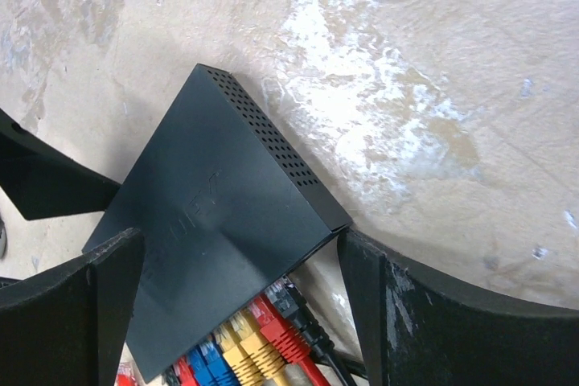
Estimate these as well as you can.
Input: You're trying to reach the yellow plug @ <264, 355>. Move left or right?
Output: right
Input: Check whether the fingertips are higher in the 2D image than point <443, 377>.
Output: yes
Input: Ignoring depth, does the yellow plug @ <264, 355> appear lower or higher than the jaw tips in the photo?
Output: lower
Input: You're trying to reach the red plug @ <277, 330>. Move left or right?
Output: right
